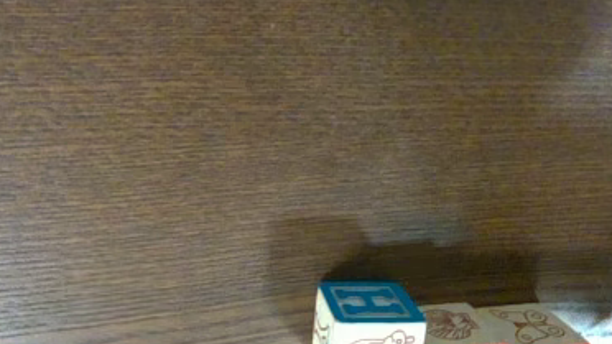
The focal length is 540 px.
[INFO] depth at pixel (385,264): 195 mm.
[INFO] depth at pixel (463,139): 189 mm.
[INFO] depth at pixel (497,45): 184 mm.
[INFO] depth at pixel (173,218): 177 mm.
[INFO] depth at pixel (593,56): 191 mm.
